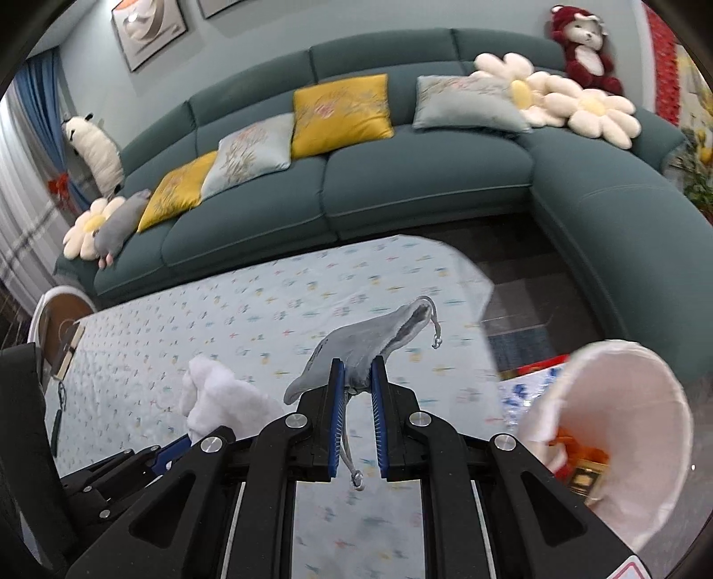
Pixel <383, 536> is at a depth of 18.2 centimeters.
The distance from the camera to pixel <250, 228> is 83.4 centimeters.
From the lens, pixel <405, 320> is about 12.5 centimeters away.
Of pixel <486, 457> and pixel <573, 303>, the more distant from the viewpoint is pixel <573, 303>.
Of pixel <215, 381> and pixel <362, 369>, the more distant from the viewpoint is pixel <215, 381>.
